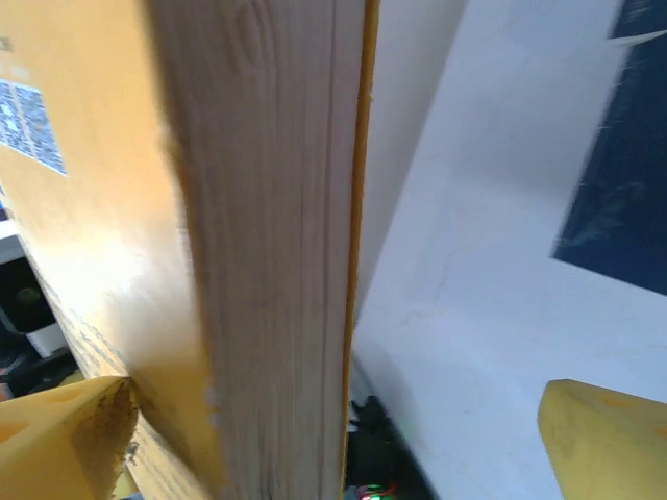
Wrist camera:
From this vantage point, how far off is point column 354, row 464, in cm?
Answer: About 49.2 cm.
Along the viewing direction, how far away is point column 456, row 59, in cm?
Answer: About 61.7 cm.
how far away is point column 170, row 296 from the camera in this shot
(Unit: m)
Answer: About 0.059 m.
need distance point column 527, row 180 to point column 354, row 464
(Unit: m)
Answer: About 0.380 m.
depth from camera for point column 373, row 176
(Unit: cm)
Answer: About 74.5 cm.
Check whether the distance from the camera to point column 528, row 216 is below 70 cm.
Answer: Yep.
